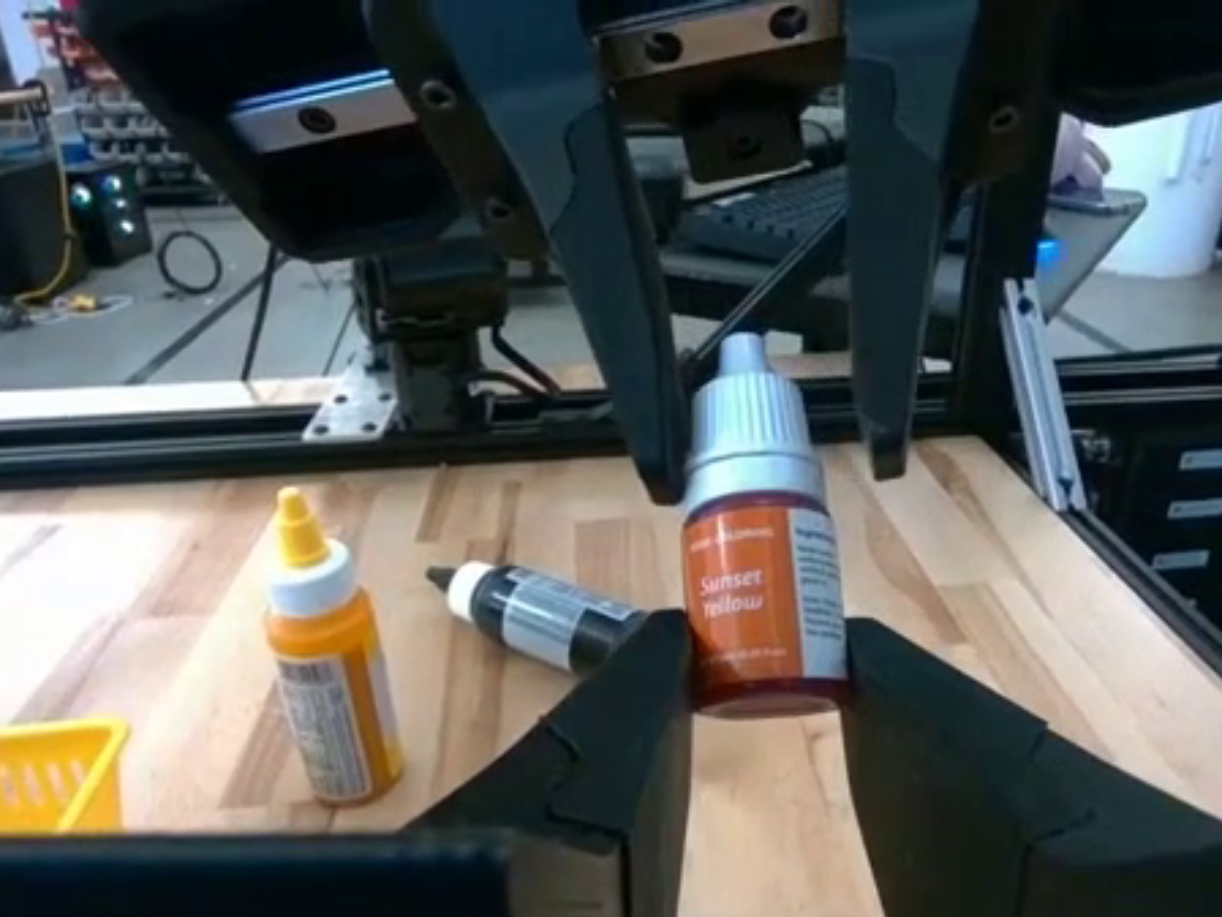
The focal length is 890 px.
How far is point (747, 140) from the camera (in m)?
0.164
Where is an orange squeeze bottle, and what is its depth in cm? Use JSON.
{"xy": [325, 648], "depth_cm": 28.7}
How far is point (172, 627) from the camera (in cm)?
41.3
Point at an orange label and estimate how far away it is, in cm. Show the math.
Pixel: (757, 556)
Opposite edges: (757, 506), (769, 680)
Apparent span = sqrt((769 - 757)^2 + (680 - 506)^2) = 174 px
Actual span ≈ 1.9 cm
Distance = focal length * actual span / apparent span = 890 * 1.9 / 174 = 9.7 cm
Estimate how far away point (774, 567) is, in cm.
9.7
